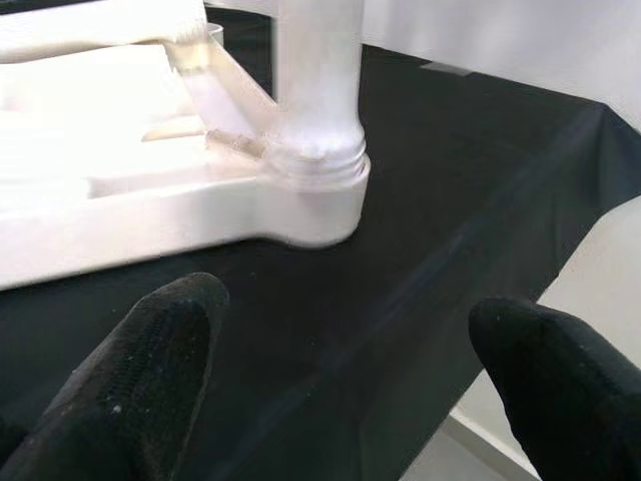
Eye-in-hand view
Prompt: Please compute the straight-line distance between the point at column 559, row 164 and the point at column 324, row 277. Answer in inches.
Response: 10in

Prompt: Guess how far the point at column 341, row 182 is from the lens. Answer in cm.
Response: 23cm

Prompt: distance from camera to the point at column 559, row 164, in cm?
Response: 36cm

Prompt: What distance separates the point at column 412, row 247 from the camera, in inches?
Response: 10in

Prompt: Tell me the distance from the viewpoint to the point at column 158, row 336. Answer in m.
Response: 0.07m

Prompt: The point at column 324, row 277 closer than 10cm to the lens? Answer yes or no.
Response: no

